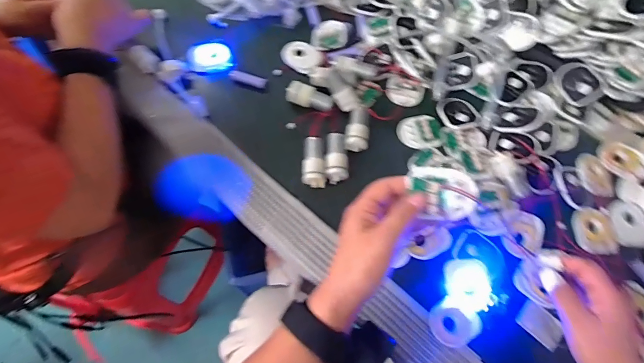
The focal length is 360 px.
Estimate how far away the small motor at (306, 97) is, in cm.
50.1
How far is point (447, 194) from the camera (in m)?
0.309
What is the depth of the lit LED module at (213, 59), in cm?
53.4
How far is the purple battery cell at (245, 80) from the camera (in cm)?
52.1
